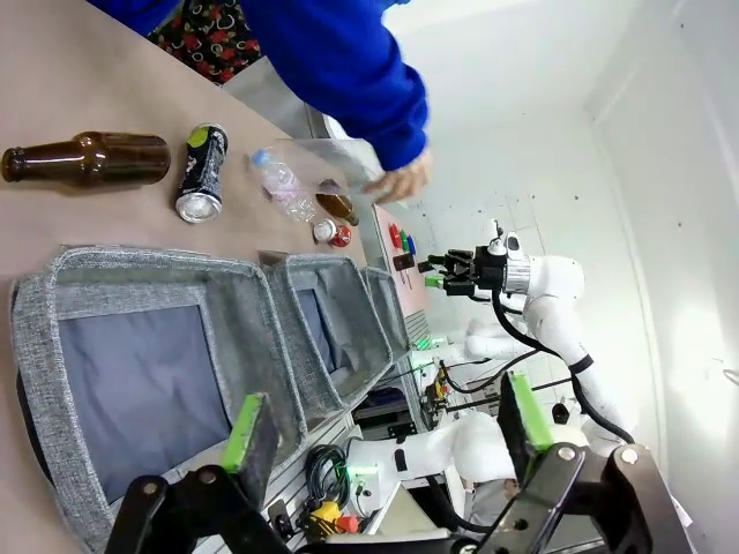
Find the distance between point [150, 374] and the camera. Measure in metres. A rough figure will do. About 0.4 m
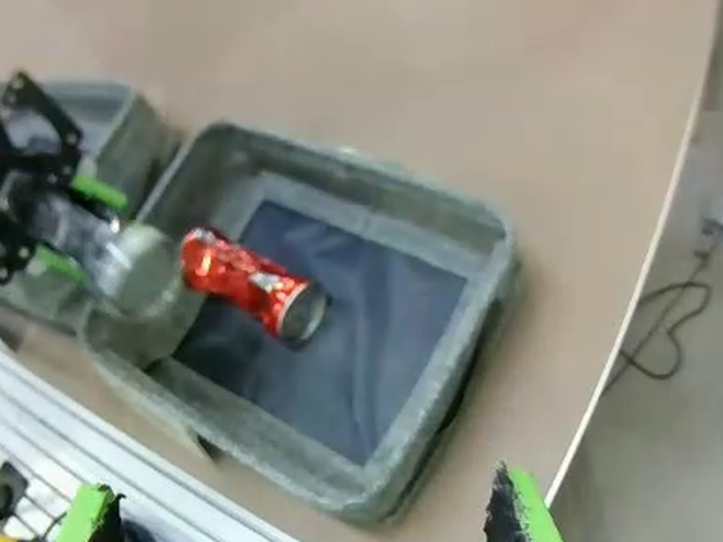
Find the distance between the red can at pixel [250, 285] and the camera. Measure in metres. A rough figure will do. About 0.5 m
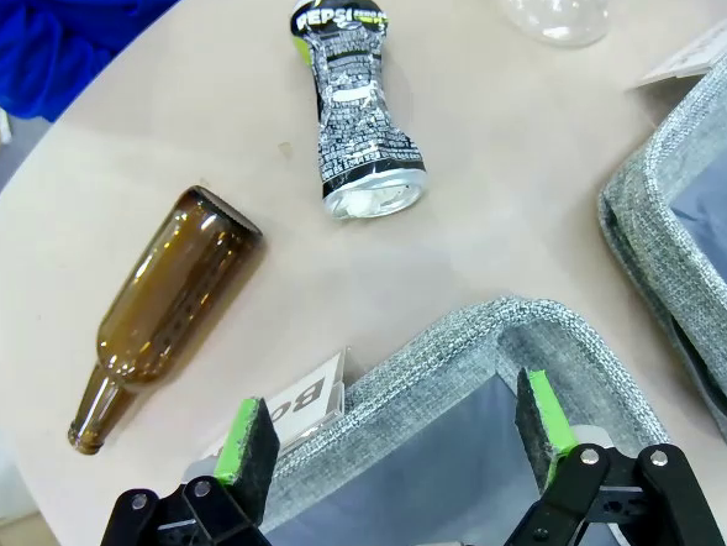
Find the distance between the patterned can at pixel [353, 104] and the camera. Measure in metres. A rough figure will do. About 0.2 m
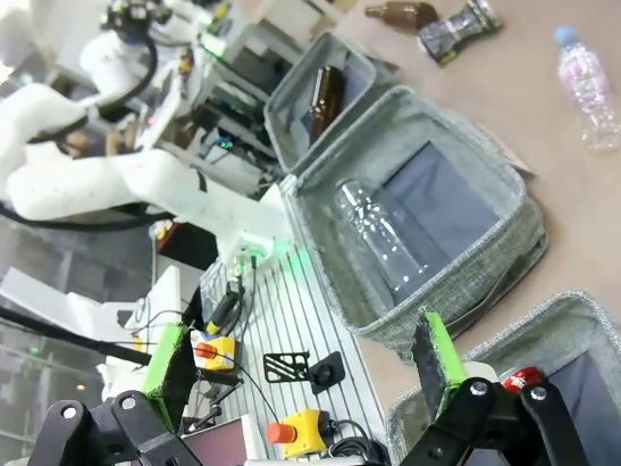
Find the distance between point [382, 434] and the camera. Measure in metres. A rough figure will do. About 0.6 m
